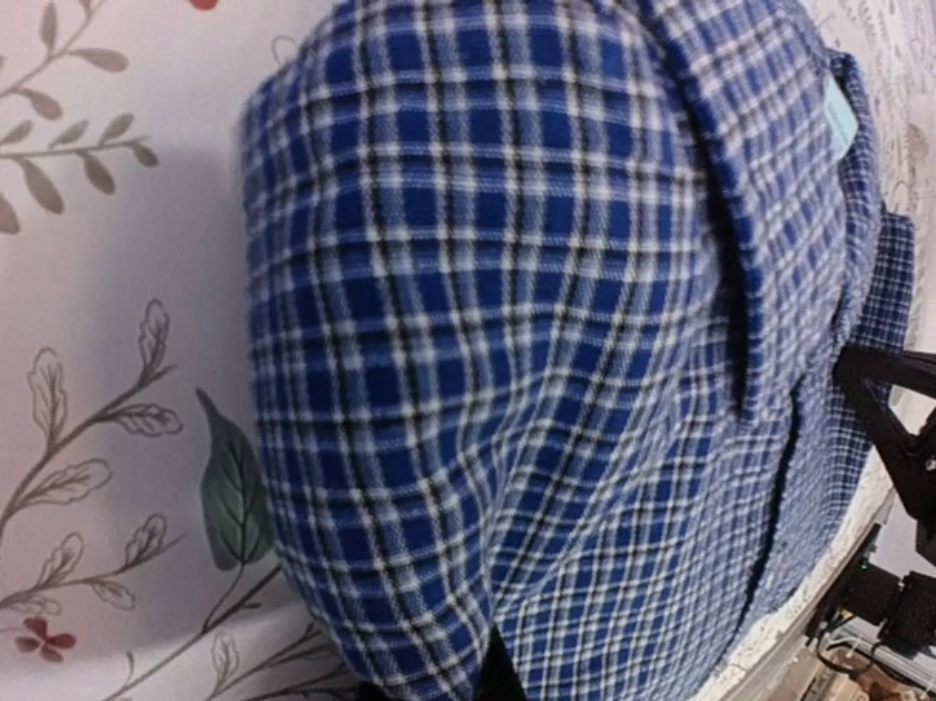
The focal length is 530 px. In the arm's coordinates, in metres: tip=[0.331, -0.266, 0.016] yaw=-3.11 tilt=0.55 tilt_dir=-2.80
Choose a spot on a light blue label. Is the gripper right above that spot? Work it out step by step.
Light blue label: pixel (841, 116)
Where the gripper would land: (397, 578)
Offset right in the image ≈ 0.106 m
Offset up in the image ≈ 0.109 m
Image right, in the arm's axes = (cos(yaw), sin(yaw)) = (cos(-3.11), sin(-3.11)) = (-1.000, -0.032)
Image up, in the arm's axes = (-sin(yaw), cos(yaw)) = (0.032, -1.000)
Move = offset right × image right + offset up × image up = 0.106 × (-1.000, -0.032) + 0.109 × (0.032, -1.000) = (-0.103, -0.112) m
Target = tip + move = (0.331, -0.266) + (-0.103, -0.112) = (0.228, -0.378) m
Distance to move = √((-0.103)² + (-0.112)²) = 0.152 m
Lined up (within 0.02 m)? 0.152 ≥ 0.02, so no
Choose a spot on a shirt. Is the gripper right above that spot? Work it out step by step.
Shirt: pixel (568, 253)
Where the gripper would land: (397, 578)
Offset right in the image ≈ 0.010 m
Offset up in the image ≈ 0.071 m
Image right, in the arm's axes = (cos(yaw), sin(yaw)) = (cos(-3.11), sin(-3.11)) = (-1.000, -0.032)
Image up, in the arm's axes = (-sin(yaw), cos(yaw)) = (0.032, -1.000)
Move = offset right × image right + offset up × image up = 0.010 × (-1.000, -0.032) + 0.071 × (0.032, -1.000) = (-0.008, -0.071) m
Target = tip + move = (0.331, -0.266) + (-0.008, -0.071) = (0.323, -0.337) m
Distance to move = √((-0.008)² + (-0.071)²) = 0.071 m
Lined up (within 0.02 m)? 0.071 ≥ 0.02, so no
